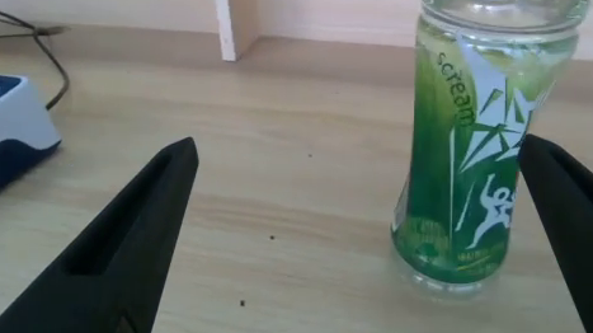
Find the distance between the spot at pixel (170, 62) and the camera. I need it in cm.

approx. 57.4 centimeters

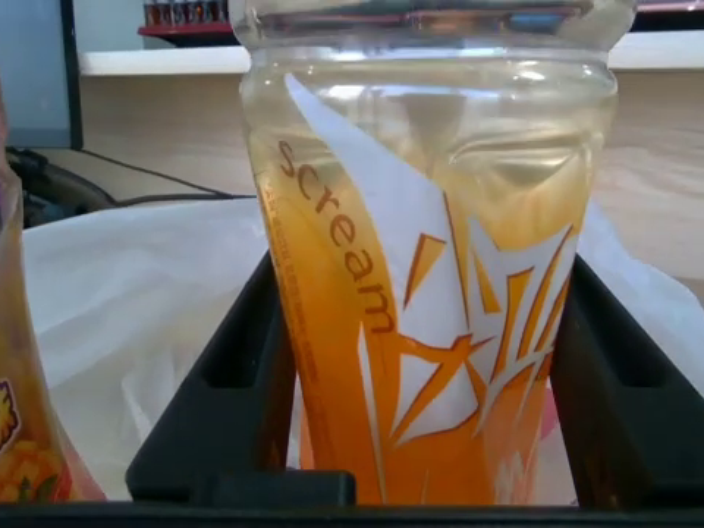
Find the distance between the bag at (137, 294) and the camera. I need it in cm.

approx. 23.2 centimeters

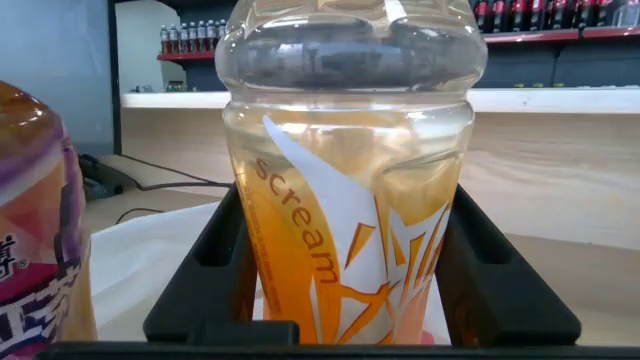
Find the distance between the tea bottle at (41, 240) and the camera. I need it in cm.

approx. 10.3 centimeters

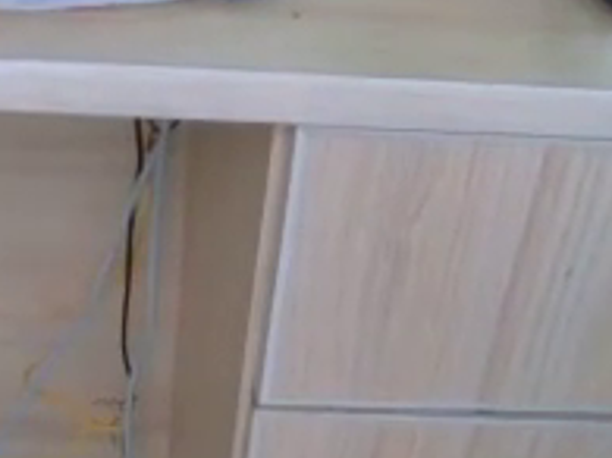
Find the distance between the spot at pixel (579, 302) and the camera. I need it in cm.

approx. 42.9 centimeters

